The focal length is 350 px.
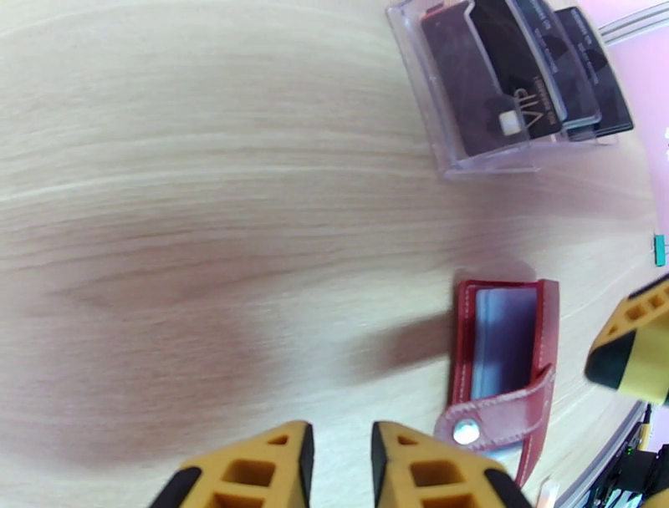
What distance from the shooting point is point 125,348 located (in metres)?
0.101

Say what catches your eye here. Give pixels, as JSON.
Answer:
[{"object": "clear rack", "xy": [451, 164]}]

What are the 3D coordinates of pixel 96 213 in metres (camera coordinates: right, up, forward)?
(-0.083, 0.016, 0.099)

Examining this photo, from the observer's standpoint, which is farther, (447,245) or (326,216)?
(447,245)

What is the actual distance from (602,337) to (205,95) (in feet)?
0.589

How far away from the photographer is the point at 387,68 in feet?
0.510

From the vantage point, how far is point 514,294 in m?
0.162

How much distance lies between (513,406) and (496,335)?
0.162 feet

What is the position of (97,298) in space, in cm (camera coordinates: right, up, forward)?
(-8.2, -1.3, 9.8)

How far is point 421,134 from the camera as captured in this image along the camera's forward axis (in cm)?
16.0

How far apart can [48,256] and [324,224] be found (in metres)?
0.107

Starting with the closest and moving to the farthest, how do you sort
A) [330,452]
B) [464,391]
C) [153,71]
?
1. [153,71]
2. [330,452]
3. [464,391]

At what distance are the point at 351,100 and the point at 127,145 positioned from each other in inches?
3.79

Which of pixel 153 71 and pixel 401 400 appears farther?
pixel 401 400

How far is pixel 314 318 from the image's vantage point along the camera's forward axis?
13.1 centimetres

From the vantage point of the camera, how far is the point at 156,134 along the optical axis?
0.110 m

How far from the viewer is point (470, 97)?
0.496 feet

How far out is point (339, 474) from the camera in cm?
13.0
